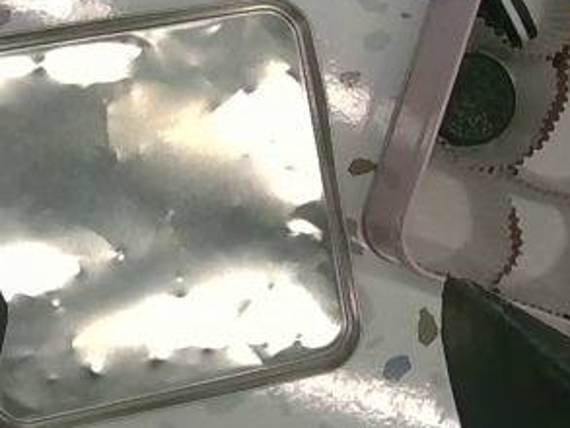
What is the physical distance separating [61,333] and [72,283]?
0.081 ft

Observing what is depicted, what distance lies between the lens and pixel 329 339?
1.266 feet

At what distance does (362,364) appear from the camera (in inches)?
15.46

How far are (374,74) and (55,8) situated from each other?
158mm

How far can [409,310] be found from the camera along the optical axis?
1.296 ft

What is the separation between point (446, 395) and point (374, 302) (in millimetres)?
64

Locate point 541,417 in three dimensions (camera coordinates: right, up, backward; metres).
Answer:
(0.033, -0.026, -0.101)

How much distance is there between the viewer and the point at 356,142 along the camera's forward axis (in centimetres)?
38.2

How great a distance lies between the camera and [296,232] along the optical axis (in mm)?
378

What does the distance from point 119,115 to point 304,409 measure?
0.17 meters

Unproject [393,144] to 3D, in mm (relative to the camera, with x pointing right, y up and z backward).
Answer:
(53, 34, -371)

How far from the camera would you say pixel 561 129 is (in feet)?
1.25

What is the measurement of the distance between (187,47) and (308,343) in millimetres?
157

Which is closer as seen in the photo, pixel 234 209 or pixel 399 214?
pixel 399 214

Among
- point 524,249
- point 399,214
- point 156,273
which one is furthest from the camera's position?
point 524,249

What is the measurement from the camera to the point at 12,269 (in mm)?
354

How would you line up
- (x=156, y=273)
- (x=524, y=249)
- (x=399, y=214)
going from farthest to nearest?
(x=524, y=249) → (x=156, y=273) → (x=399, y=214)

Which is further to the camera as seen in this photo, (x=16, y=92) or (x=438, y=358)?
(x=438, y=358)

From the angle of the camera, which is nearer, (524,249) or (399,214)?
(399,214)

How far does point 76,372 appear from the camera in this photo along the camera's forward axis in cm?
36.4

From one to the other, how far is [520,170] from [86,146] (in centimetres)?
20.8

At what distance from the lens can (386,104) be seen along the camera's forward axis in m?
0.38

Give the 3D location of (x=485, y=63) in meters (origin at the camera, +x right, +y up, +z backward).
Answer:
(0.098, 0.074, -0.371)
